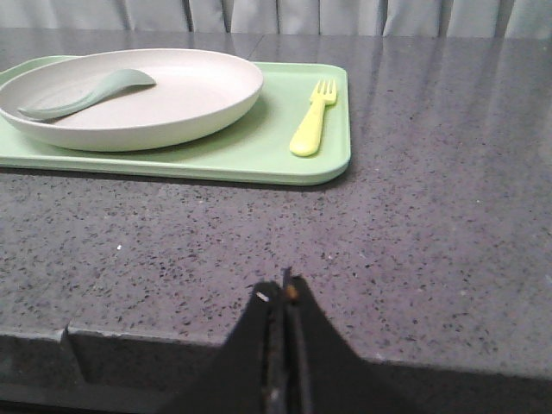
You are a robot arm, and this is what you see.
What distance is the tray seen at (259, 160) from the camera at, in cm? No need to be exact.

31 cm.

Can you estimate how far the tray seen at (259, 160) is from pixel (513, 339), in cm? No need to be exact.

19 cm.

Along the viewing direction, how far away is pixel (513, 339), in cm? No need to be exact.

18 cm.

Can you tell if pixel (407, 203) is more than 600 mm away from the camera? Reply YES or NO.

NO.

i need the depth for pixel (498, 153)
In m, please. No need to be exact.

0.33 m.

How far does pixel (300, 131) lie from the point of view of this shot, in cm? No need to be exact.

34 cm.

